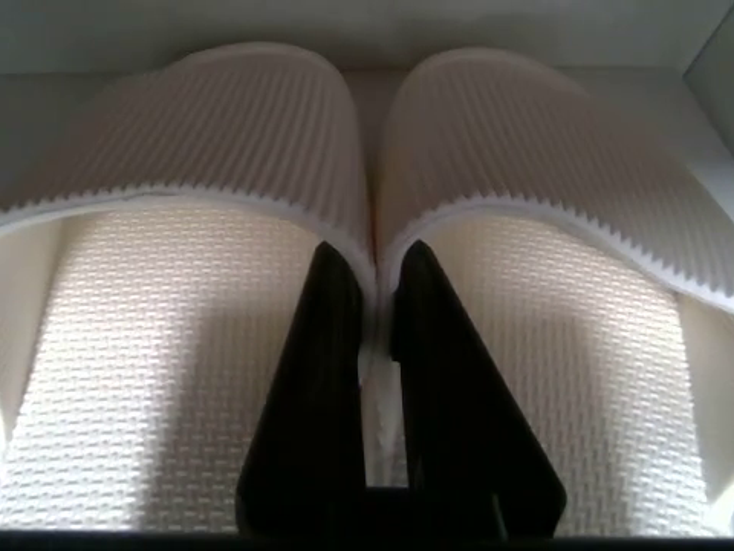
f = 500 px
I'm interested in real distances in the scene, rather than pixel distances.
Between pixel [214, 31] and pixel [138, 35], the distance is 3.1 centimetres.
The distance from the camera to pixel [214, 31] comes out to 19.9 centimetres.
Of pixel [25, 133] and pixel [719, 37], the more distant from the viewpoint is pixel [719, 37].
The depth at pixel [436, 23] is 20.5 centimetres.
